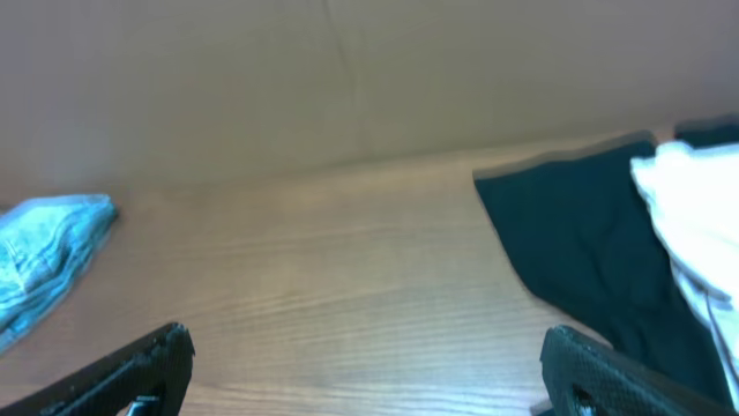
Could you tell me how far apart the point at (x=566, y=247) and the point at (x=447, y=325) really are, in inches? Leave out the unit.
7.0
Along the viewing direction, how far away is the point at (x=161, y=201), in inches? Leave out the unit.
28.9
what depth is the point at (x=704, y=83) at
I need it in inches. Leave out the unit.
20.8
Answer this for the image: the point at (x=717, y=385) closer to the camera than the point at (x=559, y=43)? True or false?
True
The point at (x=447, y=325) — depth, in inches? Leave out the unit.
17.1
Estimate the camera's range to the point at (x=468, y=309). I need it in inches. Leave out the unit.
17.3
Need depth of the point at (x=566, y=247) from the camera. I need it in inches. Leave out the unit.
18.1
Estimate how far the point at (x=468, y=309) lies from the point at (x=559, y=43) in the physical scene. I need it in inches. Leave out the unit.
14.6
